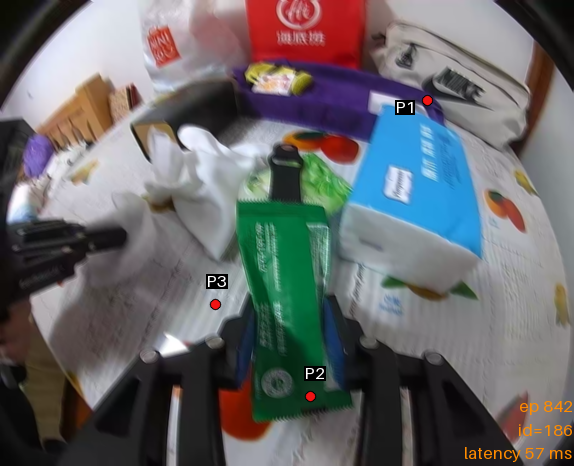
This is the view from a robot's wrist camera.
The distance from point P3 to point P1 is 15.1 inches.
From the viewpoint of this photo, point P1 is 9.5 inches away.
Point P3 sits 5.3 inches from the camera.
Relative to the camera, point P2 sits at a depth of 3.5 inches.
